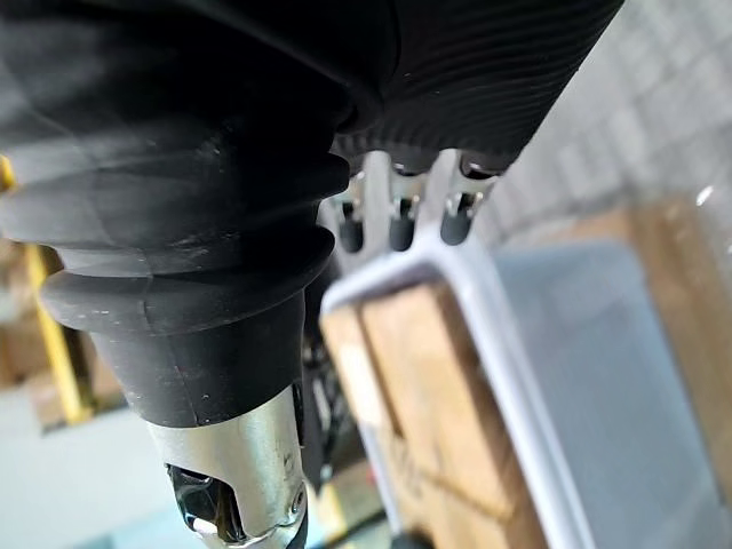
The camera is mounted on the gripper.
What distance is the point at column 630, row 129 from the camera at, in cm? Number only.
53.9
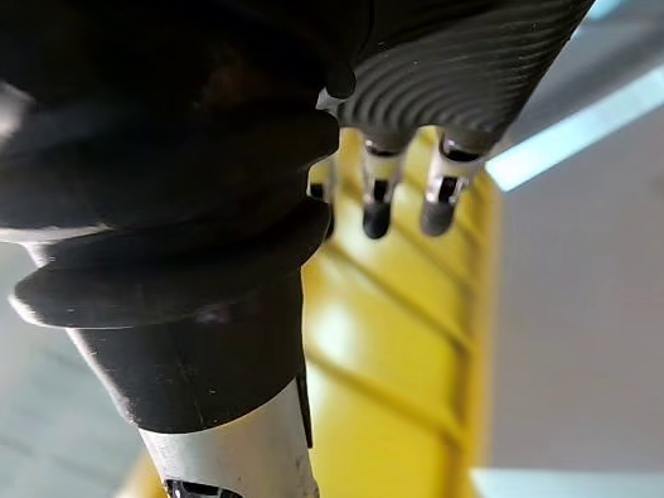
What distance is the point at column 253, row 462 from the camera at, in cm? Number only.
8.7
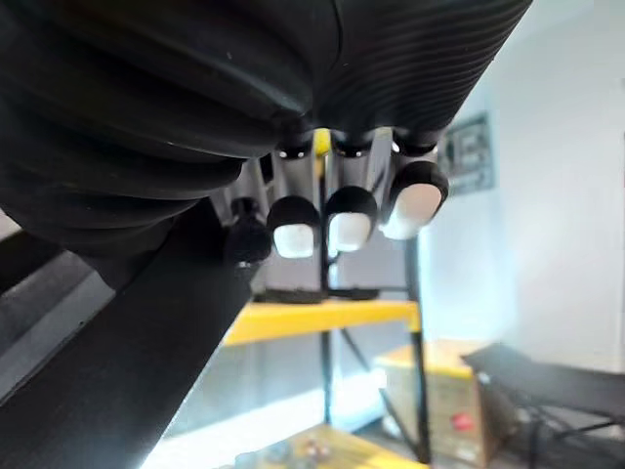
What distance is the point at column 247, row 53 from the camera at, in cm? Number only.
5.0
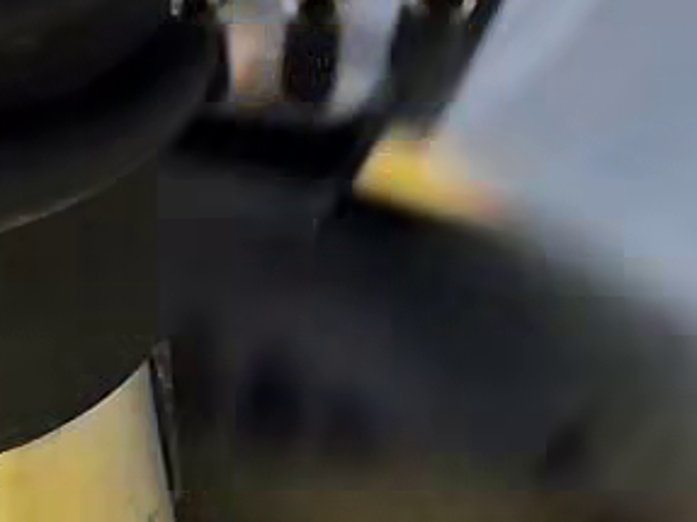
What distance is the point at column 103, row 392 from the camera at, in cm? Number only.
7.5
